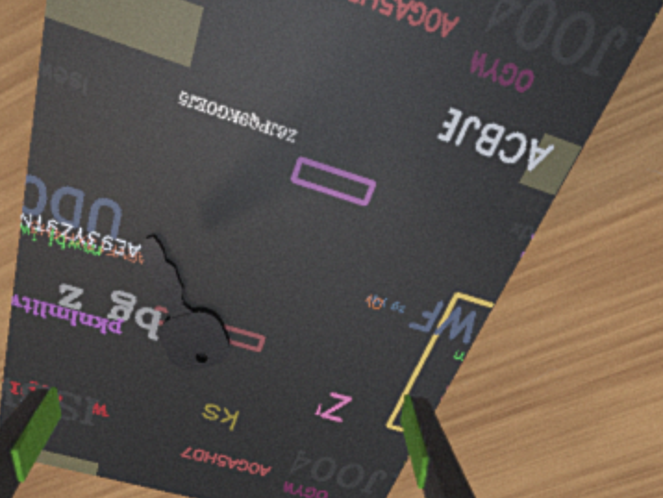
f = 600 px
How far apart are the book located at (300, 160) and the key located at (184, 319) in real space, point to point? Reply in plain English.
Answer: A straight line from the book located at (300, 160) to the key located at (184, 319) would be 6 centimetres long.
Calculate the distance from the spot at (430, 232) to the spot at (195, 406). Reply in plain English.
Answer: The estimated distance from the spot at (195, 406) to the spot at (430, 232) is 9 centimetres.
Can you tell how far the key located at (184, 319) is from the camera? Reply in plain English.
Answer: From where the picture was taken, the key located at (184, 319) is about 17 centimetres away.
